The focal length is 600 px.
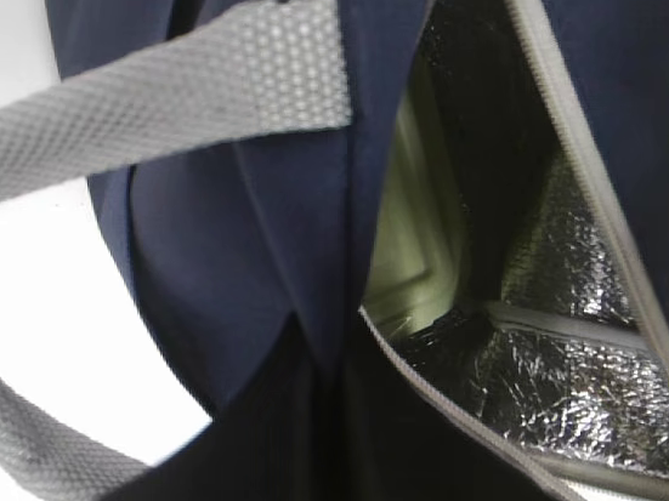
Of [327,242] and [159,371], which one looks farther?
[159,371]

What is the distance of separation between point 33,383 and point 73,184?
95 mm

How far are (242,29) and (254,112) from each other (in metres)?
0.011

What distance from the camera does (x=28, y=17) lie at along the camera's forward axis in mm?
252

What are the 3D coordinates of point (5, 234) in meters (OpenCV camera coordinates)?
(-0.147, -0.007, 0.265)

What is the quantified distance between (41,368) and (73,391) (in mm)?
18

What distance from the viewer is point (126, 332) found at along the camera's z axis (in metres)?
0.287

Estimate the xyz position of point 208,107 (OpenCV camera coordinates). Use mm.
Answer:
(-18, -21, 85)

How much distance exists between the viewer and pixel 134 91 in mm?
83

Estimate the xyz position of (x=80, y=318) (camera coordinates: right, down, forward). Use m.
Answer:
(-0.119, 0.032, 0.280)

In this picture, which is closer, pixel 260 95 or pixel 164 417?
pixel 260 95

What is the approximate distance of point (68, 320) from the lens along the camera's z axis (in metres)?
0.279

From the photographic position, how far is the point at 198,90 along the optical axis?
3.29 inches

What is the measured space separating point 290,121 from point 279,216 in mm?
15

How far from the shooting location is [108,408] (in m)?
0.291

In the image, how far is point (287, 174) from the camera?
9.1 centimetres

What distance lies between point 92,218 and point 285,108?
21.4 cm

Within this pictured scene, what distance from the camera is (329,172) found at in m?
0.090

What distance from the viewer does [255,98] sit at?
0.085 m

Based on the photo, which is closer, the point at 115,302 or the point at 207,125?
the point at 207,125
